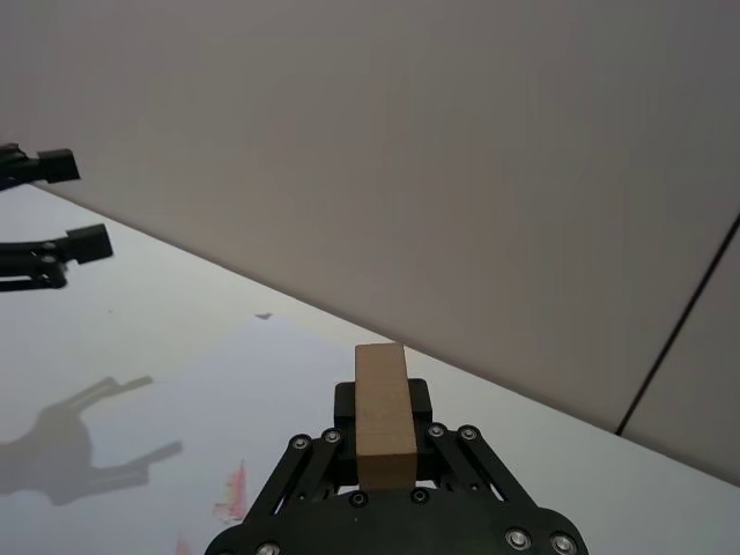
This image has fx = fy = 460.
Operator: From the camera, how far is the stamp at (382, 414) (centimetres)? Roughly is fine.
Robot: 15
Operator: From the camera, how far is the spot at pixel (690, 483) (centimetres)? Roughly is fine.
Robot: 39
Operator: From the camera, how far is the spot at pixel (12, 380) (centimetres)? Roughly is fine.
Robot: 38
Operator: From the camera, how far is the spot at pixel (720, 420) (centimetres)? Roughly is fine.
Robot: 40
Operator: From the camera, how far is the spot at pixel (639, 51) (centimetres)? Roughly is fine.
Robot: 33
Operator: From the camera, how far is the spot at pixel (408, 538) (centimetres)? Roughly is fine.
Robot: 10
